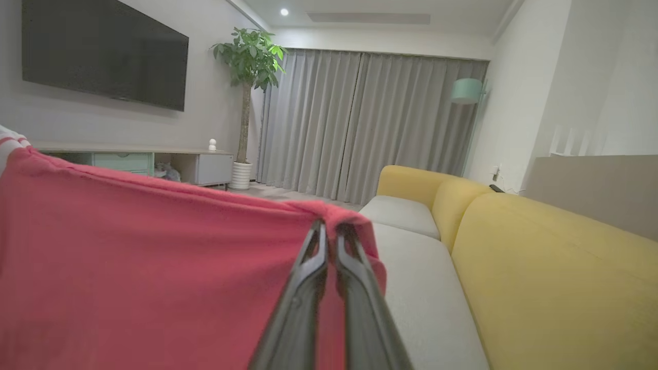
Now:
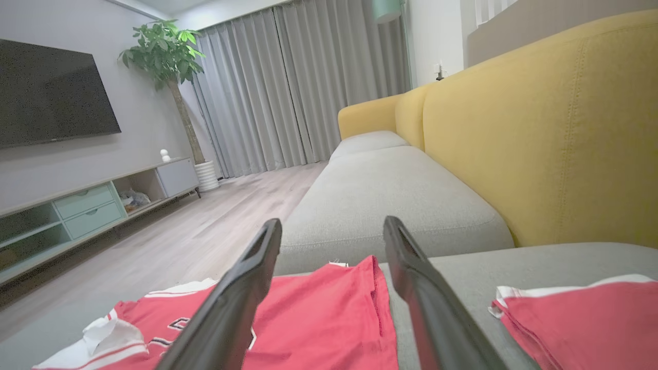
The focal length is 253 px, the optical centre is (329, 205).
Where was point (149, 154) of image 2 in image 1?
[198, 139]
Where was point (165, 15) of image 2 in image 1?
[267, 25]
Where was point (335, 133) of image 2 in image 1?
[373, 183]
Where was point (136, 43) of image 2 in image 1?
[231, 41]
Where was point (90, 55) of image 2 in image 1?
[187, 38]
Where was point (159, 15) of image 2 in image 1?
[262, 23]
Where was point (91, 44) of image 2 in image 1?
[192, 29]
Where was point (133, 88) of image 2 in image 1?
[212, 77]
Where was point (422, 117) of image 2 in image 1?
[461, 219]
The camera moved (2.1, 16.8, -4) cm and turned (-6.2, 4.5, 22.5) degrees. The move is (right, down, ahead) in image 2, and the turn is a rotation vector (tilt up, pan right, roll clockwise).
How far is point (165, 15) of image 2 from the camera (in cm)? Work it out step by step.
Same point in image 1: (267, 25)
Lens distortion: too large to triangulate
Depth ≈ 317.2 cm
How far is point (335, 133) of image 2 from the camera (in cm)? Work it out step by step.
Same point in image 1: (373, 183)
Lens distortion: small
With the camera's turn undone = (373, 183) rotated by (6.2, -4.5, -22.5) degrees = (337, 144)
Shift in y = 144 - 133 = 11 px
Pixels from centre = 144 - 205 = -61 px
Depth = (focal length · move down - pixels from centre · move ahead) / shift = (253 · 16.8 - (-61) · (-4)) / 11 = (4250.4 - 244) / 11 = 4006.4 / 11 = 364.2 cm
